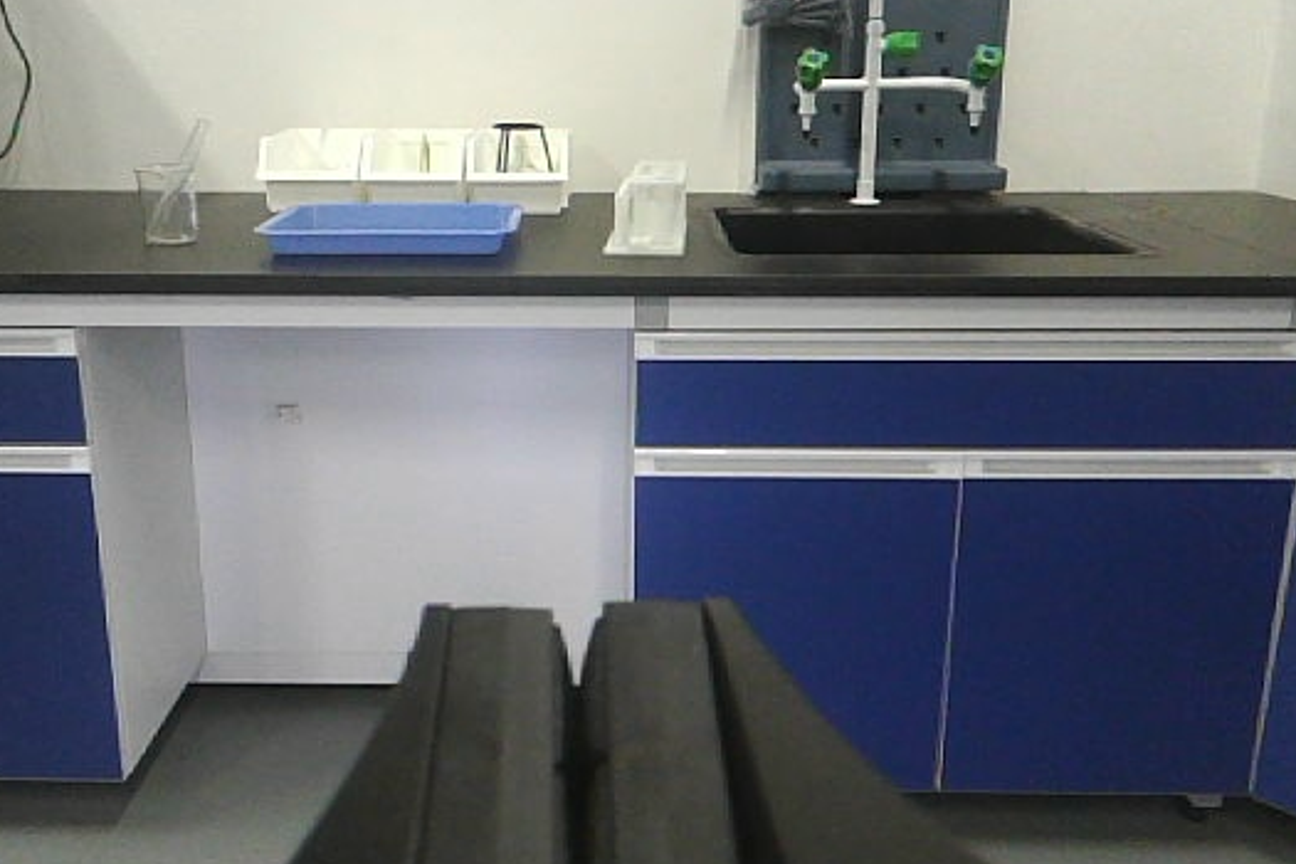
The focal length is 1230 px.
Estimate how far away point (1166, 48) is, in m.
2.013
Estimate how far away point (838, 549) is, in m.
1.497
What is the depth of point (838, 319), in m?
1.421
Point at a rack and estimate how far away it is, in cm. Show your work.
Position in the image: (650, 211)
Edge pixels: (615, 208), (685, 208)
Span in the image = 685 - 615 = 70 px
Physical span ~ 8.7 cm
Depth = focal length * physical span / span in the image = 1230 * 8.7 / 70 = 152.9 cm
